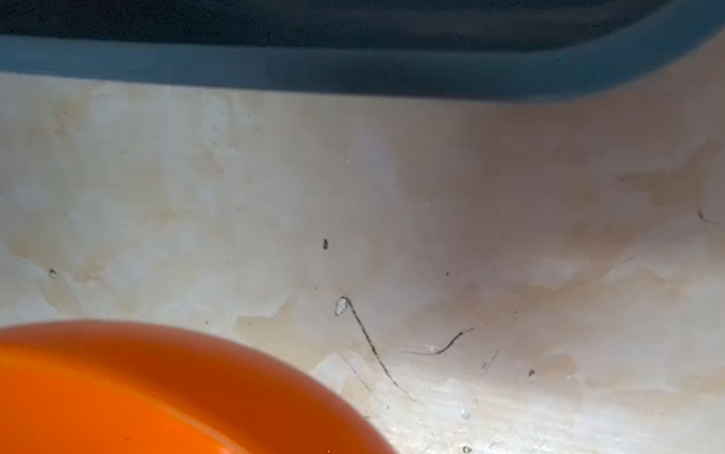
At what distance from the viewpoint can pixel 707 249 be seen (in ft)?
0.490

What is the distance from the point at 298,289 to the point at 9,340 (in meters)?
0.140

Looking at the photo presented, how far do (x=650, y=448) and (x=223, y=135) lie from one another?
179mm

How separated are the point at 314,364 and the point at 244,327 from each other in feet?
0.106

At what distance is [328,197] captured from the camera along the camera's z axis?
0.691ft

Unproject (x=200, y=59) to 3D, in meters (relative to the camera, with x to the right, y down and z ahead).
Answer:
(-0.032, -0.031, 0.136)

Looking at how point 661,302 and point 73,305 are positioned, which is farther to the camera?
point 73,305

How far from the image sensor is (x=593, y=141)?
164mm

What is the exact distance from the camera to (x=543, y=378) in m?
0.176

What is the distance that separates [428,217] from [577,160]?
5.1cm

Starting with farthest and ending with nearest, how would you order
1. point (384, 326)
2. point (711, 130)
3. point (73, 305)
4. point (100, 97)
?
point (73, 305)
point (100, 97)
point (384, 326)
point (711, 130)

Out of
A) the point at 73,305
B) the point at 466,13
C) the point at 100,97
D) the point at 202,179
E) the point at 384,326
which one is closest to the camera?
the point at 466,13

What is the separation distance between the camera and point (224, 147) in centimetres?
23.0

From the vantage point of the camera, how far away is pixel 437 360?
195 millimetres

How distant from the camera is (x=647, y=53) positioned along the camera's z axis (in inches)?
3.57

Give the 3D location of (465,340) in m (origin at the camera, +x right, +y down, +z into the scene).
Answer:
(0.035, 0.035, 0.189)

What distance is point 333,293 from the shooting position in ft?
0.699

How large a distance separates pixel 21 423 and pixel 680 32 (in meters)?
0.127

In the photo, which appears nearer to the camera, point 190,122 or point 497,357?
point 497,357

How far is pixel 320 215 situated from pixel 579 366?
10.1cm

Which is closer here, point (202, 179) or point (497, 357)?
point (497, 357)

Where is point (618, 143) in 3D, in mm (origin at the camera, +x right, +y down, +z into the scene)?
(74, -23, 160)

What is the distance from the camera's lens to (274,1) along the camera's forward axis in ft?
0.685
